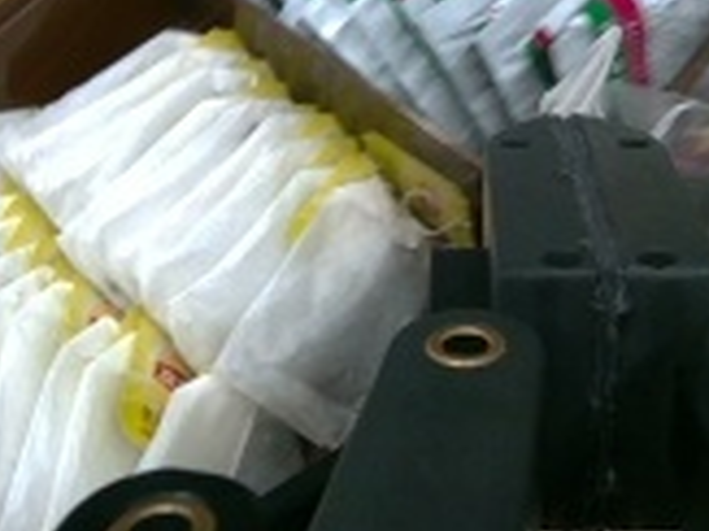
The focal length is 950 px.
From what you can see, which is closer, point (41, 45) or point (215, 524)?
point (215, 524)

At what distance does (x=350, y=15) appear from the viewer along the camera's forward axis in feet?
0.707

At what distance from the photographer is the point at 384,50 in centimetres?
21.1

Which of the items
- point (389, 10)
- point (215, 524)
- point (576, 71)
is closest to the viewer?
point (215, 524)

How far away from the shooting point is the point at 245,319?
0.682 feet

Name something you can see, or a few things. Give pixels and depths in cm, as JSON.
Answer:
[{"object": "yellow-tagged sachets", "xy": [145, 289], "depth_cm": 21.1}]

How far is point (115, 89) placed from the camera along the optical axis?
228 millimetres

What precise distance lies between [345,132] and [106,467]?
92 mm

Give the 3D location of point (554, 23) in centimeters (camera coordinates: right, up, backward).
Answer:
(4.3, 5.2, -19.6)

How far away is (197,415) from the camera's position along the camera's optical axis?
0.202 m

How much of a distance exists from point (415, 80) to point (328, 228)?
3.9 cm

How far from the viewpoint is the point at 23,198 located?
22.7 cm

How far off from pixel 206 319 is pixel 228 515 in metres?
0.144

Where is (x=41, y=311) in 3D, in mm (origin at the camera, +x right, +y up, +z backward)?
(-65, -9, -212)

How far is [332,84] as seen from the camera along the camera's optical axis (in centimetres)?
22.1

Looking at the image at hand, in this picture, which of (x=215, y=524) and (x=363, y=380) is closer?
(x=215, y=524)

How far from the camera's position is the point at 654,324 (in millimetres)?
85

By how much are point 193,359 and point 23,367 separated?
1.31 inches
